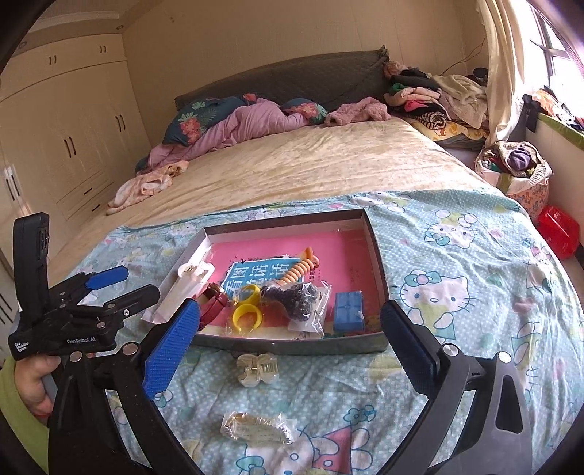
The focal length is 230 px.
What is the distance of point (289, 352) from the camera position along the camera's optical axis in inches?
8.04

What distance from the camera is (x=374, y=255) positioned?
28.0cm

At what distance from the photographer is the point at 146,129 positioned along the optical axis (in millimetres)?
2212

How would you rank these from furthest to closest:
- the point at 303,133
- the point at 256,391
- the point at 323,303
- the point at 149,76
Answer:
1. the point at 149,76
2. the point at 303,133
3. the point at 323,303
4. the point at 256,391

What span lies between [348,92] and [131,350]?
80.62 inches

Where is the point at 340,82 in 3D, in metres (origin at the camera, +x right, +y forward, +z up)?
(0.425, 1.521, 1.334)

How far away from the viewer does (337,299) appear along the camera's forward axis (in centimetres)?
22.7

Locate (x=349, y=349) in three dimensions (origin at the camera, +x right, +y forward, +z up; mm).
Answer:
(57, 193, -106)

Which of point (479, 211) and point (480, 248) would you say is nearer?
point (480, 248)

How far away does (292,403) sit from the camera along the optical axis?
0.568ft

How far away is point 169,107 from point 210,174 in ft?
6.646

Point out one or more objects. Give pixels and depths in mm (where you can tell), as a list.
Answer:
- wardrobe [66, 121]
- orange spiral tie [299, 269]
- blue case [349, 311]: 211 mm
- bagged gold bracelet [257, 428]
- basket [518, 168]
- shallow dark box [288, 345]: 194 mm

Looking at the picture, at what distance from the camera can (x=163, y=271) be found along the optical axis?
37.2 centimetres

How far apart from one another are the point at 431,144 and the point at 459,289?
741 millimetres

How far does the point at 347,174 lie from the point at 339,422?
0.567 m

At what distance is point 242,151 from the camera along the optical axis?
3.707ft

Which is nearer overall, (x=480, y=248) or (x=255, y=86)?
(x=480, y=248)

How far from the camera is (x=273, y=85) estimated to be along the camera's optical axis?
1.636 metres
